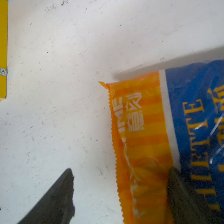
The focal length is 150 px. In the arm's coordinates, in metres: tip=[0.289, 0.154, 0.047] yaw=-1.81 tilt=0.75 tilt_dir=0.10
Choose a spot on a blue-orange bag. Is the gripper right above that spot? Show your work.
Blue-orange bag: pixel (205, 133)
Where the gripper would land: (122, 172)
Error right in the picture ≈ 0.054 m
Error up in the picture ≈ 0.025 m
Picture right, in the arm's axes = (cos(yaw), sin(yaw)) = (cos(-1.81), sin(-1.81)) = (-0.237, -0.972)
Picture up, in the arm's axes = (-sin(yaw), cos(yaw)) = (0.972, -0.237)
Move = error right × picture right + error up × picture up = 0.054 × (-0.237, -0.972) + 0.025 × (0.972, -0.237) = (0.012, -0.058) m
Goal = tip + move = (0.289, 0.154) + (0.012, -0.058) = (0.301, 0.096) m
Distance to move = √(0.012² + (-0.058)²) = 0.059 m
Lined up (within 0.02 m)? 0.059 ≥ 0.02, so no
